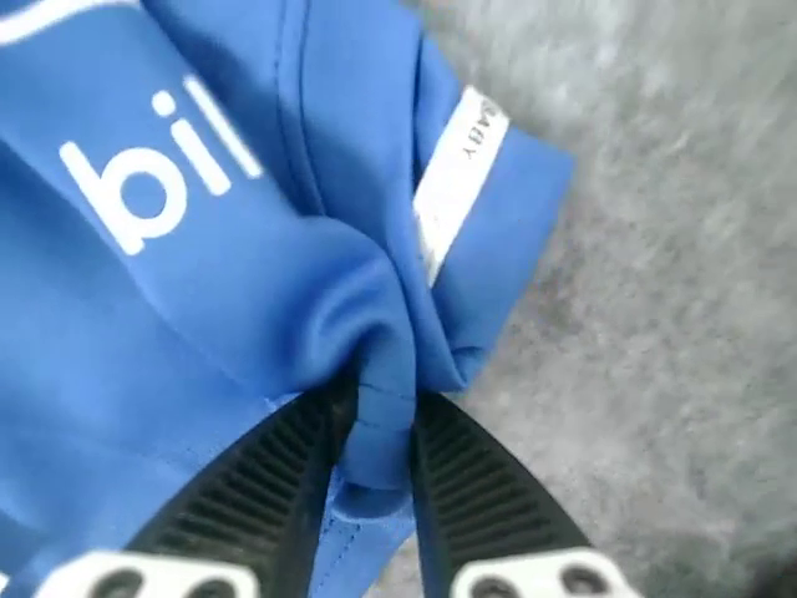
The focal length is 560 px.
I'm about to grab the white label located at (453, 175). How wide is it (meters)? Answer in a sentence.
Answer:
The width across the white label located at (453, 175) works out to 0.012 meters.
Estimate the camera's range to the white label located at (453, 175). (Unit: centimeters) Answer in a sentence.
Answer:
In this image, the depth of the white label located at (453, 175) is roughly 11.6 centimeters.
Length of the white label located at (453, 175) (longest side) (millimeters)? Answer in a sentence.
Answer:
The span of the white label located at (453, 175) along its longest direction is 34 millimeters.
